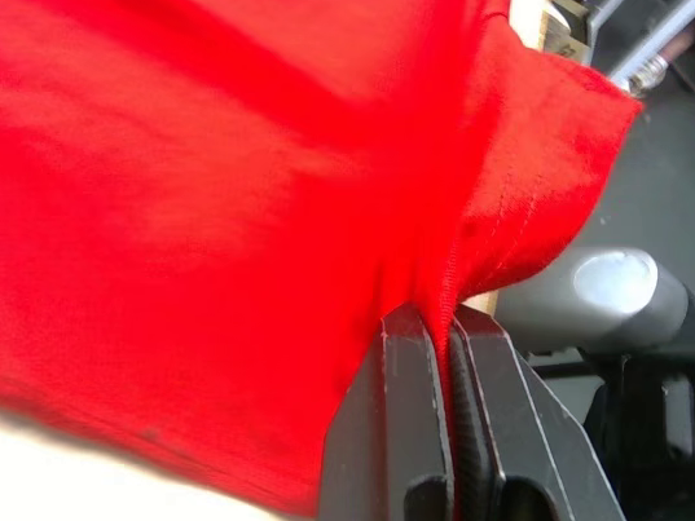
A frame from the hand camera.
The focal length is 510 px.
Distance from camera: which is greater, the surface at 25,184 or the surface at 214,106?
the surface at 214,106
Distance from camera: which is greater, the surface at 137,357 or the surface at 497,190?
the surface at 137,357
Distance from camera: which is greater, the surface at 166,197 or the surface at 364,389?
the surface at 166,197
Range to the surface at 356,447?
0.062m
Distance between the surface at 364,389 and the surface at 214,106 please
0.126m
In the actual world, the surface at 497,190 is how far from the surface at 166,197?
0.097m
The surface at 25,184 and the surface at 137,357: distance?
0.056m
